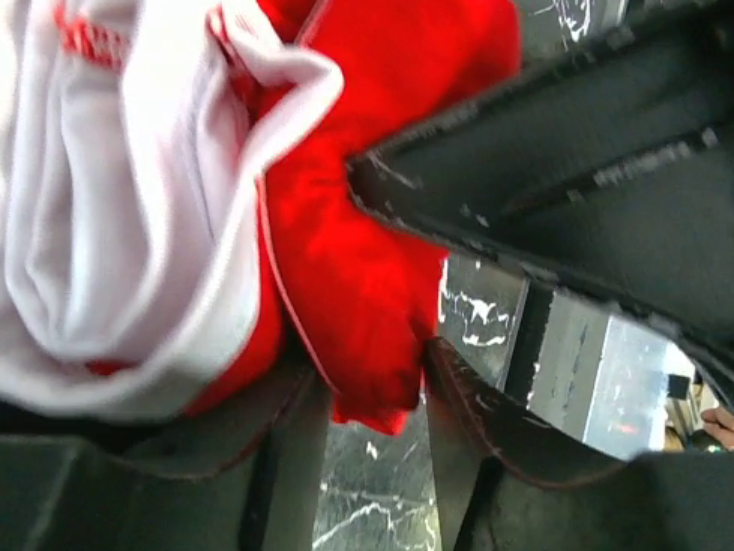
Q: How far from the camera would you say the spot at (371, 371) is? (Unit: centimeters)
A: 12.4 cm
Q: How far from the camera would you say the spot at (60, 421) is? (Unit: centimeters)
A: 10.1 cm
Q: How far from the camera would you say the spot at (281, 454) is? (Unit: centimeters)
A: 7.9 cm
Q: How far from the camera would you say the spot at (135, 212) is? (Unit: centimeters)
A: 9.1 cm
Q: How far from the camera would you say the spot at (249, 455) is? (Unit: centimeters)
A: 7.1 cm
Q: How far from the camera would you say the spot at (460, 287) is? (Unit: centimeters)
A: 22.0 cm
